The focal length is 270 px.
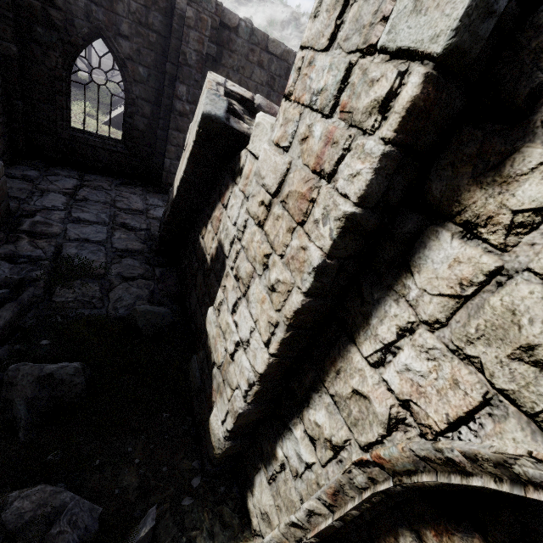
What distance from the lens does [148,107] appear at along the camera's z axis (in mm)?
9211

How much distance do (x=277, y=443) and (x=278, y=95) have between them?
1157 cm

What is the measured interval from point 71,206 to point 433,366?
9.07 m

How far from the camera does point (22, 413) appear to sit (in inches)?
121

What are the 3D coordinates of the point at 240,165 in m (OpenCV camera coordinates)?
(-0.42, -1.45, 3.72)

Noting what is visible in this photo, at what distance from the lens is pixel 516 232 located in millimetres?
1153

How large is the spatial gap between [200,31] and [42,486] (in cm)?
1083

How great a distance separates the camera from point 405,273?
1572 mm

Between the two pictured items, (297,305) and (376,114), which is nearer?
(376,114)

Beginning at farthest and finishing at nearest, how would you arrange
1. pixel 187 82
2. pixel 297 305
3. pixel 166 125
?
pixel 166 125 → pixel 187 82 → pixel 297 305

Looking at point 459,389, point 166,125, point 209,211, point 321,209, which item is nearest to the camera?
point 459,389

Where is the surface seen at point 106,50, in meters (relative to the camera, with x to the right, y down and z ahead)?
(-46.80, -62.68, 77.00)

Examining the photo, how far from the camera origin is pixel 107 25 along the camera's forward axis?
25.4ft

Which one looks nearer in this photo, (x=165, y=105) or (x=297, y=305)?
(x=297, y=305)

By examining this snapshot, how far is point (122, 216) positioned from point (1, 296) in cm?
419

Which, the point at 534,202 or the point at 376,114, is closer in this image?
the point at 534,202

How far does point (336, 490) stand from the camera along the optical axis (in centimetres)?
192

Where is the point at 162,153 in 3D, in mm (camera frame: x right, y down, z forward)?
(-4016, -4328, 10000)

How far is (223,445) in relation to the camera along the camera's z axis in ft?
9.25

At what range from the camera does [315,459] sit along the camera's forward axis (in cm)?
213

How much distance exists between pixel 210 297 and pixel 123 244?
384cm

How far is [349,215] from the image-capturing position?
1537mm

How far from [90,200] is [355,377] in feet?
29.7
